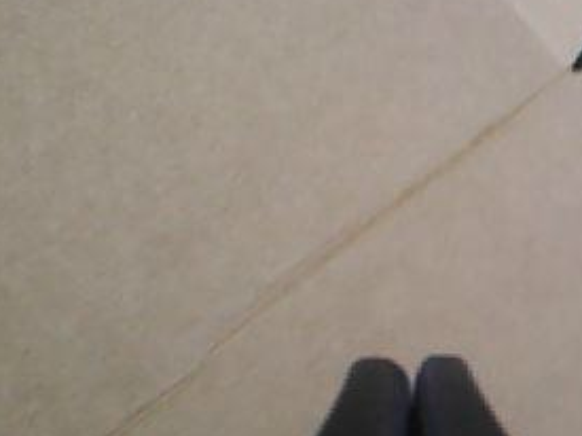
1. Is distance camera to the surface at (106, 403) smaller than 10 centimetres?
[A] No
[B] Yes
A
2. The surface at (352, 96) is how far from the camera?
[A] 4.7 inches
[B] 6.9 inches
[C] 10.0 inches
C
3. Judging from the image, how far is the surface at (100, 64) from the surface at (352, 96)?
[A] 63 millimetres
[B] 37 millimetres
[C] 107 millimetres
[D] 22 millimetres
A
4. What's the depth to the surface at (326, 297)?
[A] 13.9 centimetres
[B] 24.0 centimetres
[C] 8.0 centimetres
B
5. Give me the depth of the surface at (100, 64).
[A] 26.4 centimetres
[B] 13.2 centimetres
A
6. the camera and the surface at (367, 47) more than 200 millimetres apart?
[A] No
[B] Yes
B
